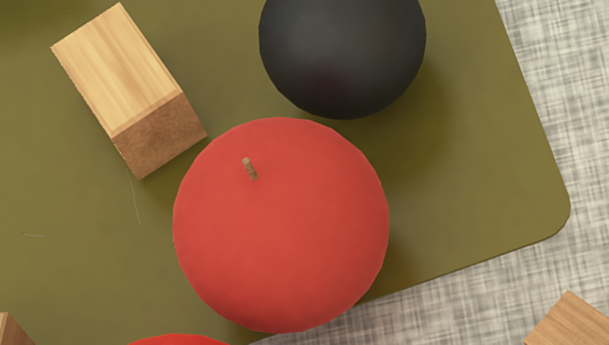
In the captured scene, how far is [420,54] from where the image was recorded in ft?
2.299

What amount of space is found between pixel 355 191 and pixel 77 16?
0.566 ft

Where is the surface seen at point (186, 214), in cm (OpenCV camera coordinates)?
(-3.7, 1.3, 65.8)

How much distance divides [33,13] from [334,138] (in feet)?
0.561

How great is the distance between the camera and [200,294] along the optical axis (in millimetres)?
665

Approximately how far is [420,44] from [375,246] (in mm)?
79

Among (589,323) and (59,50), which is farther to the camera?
(59,50)

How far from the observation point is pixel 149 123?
71.4 centimetres

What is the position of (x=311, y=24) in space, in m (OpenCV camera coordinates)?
(0.002, -0.048, 0.683)

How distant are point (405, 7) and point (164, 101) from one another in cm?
8.8

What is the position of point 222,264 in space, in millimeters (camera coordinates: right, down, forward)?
(-25, 28, 648)

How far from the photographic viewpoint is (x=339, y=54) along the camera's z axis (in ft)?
2.239

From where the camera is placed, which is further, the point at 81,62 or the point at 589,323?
the point at 81,62

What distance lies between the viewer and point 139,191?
28.88 inches

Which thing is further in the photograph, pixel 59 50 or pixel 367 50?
pixel 59 50

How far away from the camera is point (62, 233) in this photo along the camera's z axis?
733mm

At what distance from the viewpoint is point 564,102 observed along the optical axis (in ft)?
2.331

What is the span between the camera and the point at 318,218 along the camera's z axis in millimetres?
643

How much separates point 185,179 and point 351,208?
0.056m

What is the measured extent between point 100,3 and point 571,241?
0.206 m

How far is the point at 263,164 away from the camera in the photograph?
65.0 centimetres
